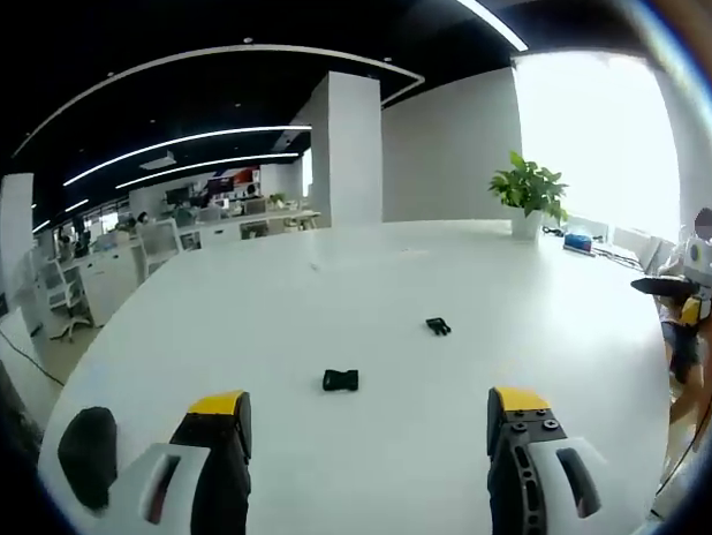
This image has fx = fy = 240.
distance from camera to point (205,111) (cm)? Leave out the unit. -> 283.7
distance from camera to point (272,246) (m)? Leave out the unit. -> 0.743
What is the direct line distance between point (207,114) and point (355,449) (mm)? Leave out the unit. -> 4701
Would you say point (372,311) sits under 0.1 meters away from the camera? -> no
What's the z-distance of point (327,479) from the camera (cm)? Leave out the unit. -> 10.0
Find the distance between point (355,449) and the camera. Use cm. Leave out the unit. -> 12.2
